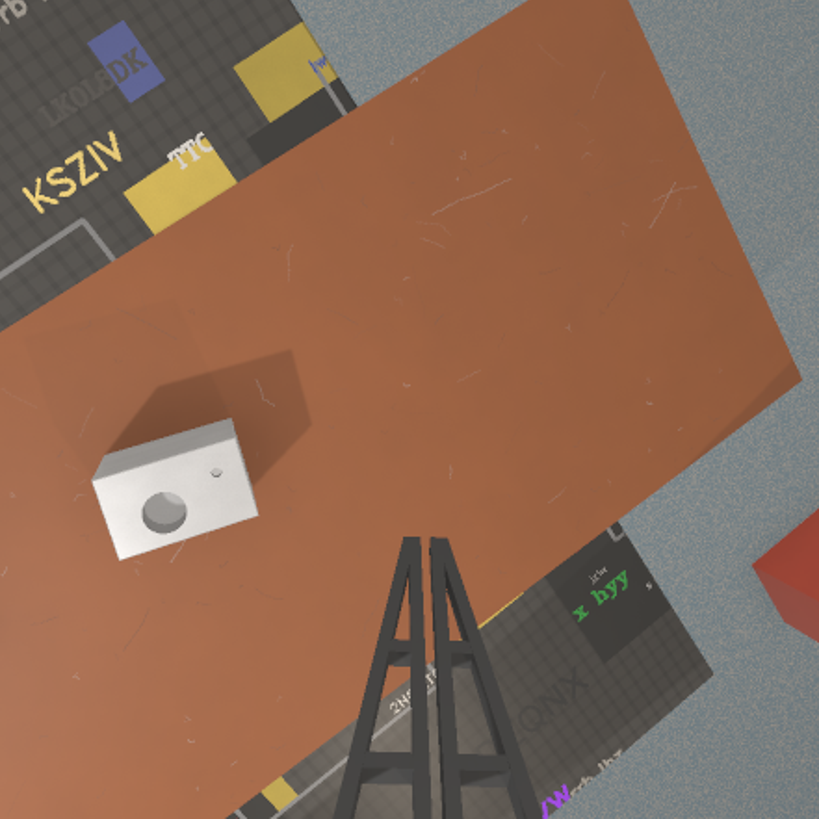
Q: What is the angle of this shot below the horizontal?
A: approximately 70 degrees
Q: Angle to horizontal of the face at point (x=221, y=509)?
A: approximately 0 degrees
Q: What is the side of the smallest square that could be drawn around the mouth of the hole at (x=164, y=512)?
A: approximately 21 millimeters
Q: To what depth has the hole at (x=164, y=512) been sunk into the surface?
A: approximately 13 millimeters
